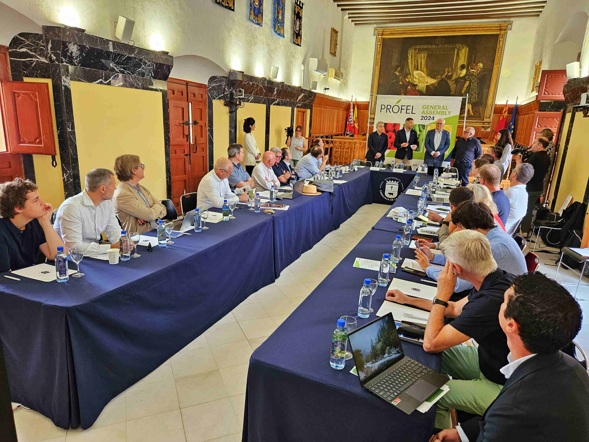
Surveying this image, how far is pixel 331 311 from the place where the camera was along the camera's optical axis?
6.56 ft

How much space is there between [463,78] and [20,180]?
1401 cm

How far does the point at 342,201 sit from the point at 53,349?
4950mm

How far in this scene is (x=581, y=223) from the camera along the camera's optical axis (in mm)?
5172

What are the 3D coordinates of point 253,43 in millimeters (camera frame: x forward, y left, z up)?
(7902, 861, 3728)

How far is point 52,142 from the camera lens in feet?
13.9

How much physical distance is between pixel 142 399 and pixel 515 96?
47.4 ft

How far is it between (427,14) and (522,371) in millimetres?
13160

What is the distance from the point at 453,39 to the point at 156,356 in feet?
46.5

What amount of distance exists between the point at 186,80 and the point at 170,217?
3.73 meters

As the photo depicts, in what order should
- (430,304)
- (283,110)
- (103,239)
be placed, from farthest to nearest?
(283,110) > (103,239) > (430,304)

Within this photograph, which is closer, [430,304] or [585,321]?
[430,304]

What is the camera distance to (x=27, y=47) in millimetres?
4078

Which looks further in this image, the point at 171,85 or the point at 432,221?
the point at 171,85

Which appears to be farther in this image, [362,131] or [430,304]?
[362,131]

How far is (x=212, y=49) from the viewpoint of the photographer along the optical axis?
6.61m

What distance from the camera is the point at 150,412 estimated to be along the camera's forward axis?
7.38ft

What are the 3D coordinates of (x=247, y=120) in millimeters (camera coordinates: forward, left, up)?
(7582, 954, 2035)

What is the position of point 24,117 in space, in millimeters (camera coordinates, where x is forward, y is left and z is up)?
(4125, 2975, 1143)

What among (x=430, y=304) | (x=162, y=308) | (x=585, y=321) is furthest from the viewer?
(x=585, y=321)

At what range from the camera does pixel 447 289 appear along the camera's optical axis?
1748mm

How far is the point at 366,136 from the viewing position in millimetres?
13602

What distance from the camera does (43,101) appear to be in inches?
161
